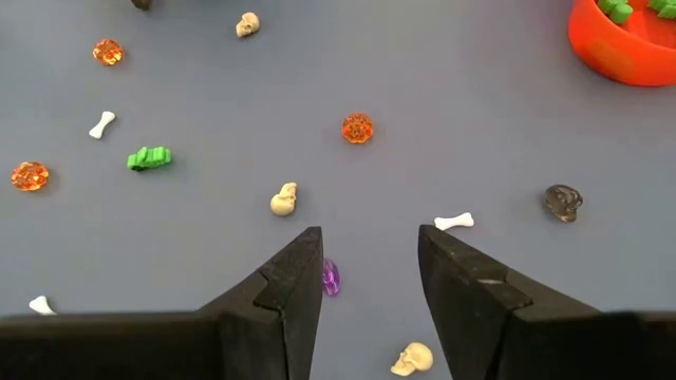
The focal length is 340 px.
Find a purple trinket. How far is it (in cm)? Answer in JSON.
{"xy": [334, 286], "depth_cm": 21.9}
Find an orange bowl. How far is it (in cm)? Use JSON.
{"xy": [627, 51], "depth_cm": 22.8}
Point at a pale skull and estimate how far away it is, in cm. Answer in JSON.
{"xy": [416, 359], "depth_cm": 19.3}
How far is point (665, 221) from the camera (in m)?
0.216
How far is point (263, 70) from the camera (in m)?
0.293
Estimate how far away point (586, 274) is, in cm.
20.9
